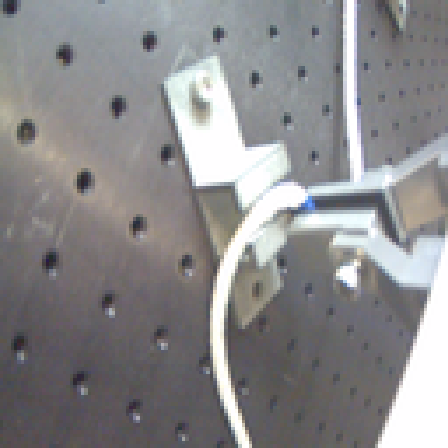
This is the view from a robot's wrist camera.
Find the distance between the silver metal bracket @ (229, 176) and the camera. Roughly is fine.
5 in
